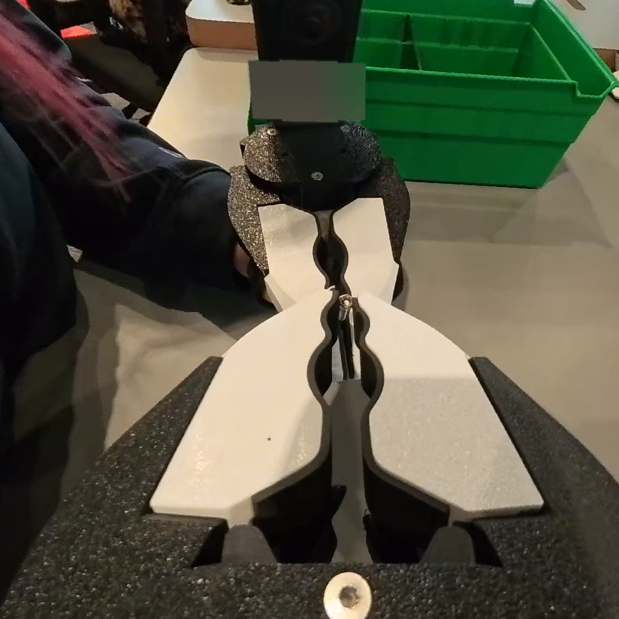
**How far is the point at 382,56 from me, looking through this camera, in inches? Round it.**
Roughly 19 in.

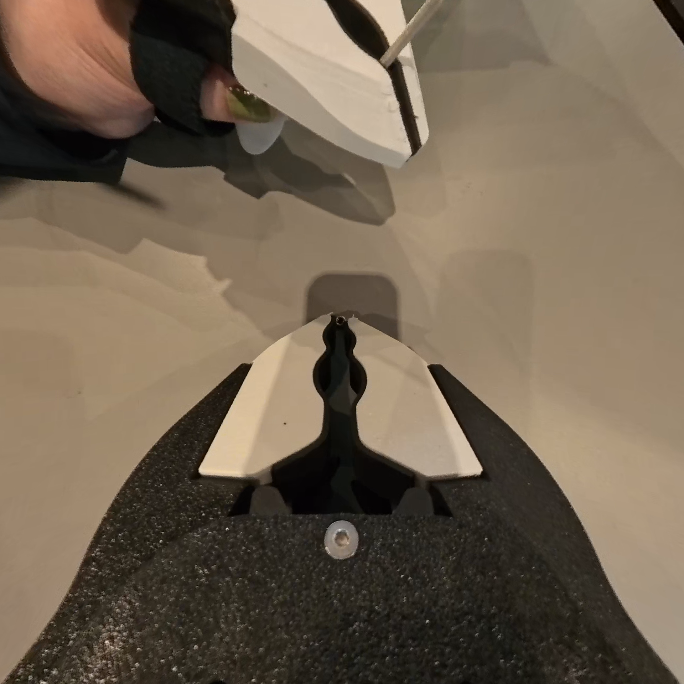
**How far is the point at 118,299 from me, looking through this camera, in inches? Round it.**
Roughly 5 in.

